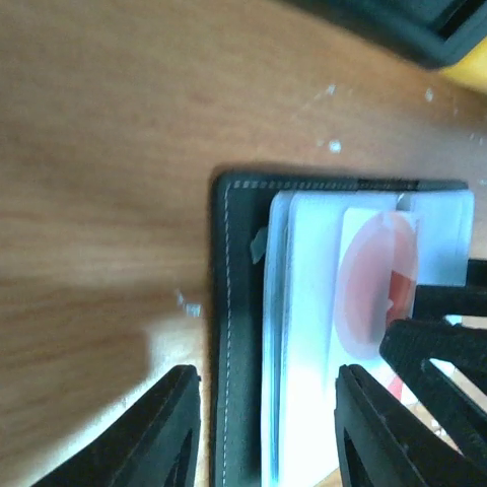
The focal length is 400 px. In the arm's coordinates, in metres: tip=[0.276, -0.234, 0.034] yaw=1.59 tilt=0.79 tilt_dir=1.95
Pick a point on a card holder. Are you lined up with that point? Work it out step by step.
Card holder: at (241, 195)
Going straight down, the gripper lands at: (215, 361)
Offset right in the picture ≈ 0.010 m
Offset up in the picture ≈ 0.046 m
Picture right, in the arm's axes = (cos(yaw), sin(yaw)) = (cos(1.59), sin(1.59)) = (-0.019, 1.000)
Picture up, in the arm's axes = (-sin(yaw), cos(yaw)) = (-1.000, -0.019)
Move = offset right · picture right + offset up · picture up = 0.010 · (-0.019, 1.000) + 0.046 · (-1.000, -0.019) = (-0.046, 0.009) m
Goal = tip + move = (0.276, -0.234) + (-0.046, 0.009) = (0.230, -0.225) m
Distance to move = √((-0.046)² + 0.009²) = 0.047 m
Lined up (within 0.02 m)? 0.047 ≥ 0.02, so no
